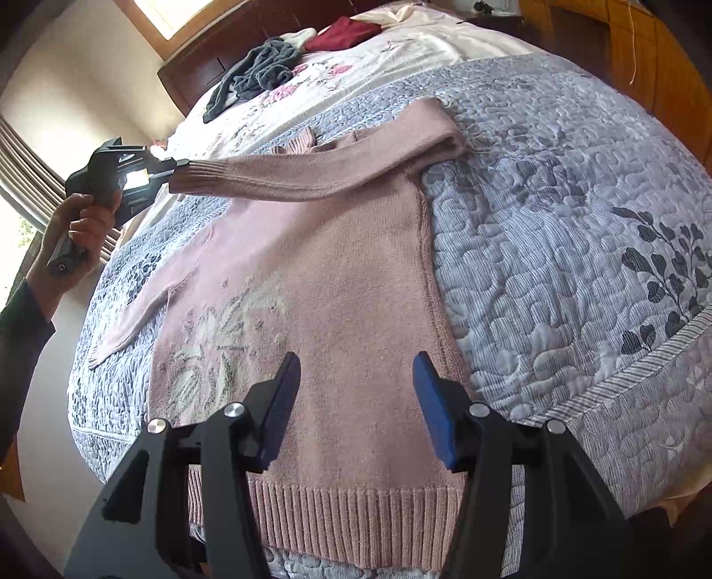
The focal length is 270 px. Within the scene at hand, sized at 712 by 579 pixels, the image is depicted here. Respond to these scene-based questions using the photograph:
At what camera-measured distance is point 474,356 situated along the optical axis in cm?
17.8

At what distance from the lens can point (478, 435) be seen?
0.068 meters

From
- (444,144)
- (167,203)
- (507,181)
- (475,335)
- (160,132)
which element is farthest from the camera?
(160,132)

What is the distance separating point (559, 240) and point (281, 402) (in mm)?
236

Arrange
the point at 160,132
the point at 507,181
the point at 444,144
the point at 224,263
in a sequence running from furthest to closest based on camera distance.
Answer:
1. the point at 160,132
2. the point at 224,263
3. the point at 444,144
4. the point at 507,181

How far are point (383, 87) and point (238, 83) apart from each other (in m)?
0.915

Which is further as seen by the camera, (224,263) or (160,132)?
(160,132)

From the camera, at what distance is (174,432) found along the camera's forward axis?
6.6cm

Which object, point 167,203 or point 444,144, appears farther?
point 167,203

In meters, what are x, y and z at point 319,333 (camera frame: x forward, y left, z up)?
(0.247, 0.034, -0.038)

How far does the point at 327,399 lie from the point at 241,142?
0.794 meters

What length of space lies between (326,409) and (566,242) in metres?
0.249

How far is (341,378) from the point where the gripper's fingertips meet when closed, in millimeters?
94

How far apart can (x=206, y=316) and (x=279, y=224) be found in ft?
0.558

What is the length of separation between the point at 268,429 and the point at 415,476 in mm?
136

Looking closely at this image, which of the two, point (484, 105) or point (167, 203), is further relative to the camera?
point (167, 203)

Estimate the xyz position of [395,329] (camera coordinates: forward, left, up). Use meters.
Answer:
(0.211, -0.030, -0.029)

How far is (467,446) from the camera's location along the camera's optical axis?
0.066 meters

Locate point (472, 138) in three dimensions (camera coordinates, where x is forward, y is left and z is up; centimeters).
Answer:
(27.7, -14.2, 18.9)

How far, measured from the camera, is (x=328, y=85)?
0.633m

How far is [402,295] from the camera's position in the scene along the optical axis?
22.0 cm

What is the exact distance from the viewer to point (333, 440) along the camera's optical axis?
196mm

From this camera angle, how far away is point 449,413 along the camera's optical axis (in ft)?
0.257

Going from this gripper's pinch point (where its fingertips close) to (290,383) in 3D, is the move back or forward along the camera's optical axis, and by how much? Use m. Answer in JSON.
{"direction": "back", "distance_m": 0.021}

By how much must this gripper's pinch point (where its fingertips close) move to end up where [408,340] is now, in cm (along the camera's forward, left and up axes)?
(7.1, -3.8, 0.1)

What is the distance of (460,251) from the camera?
0.219 metres

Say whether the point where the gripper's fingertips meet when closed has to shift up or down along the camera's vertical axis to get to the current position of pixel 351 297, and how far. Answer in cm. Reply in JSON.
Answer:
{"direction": "up", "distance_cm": 3.2}
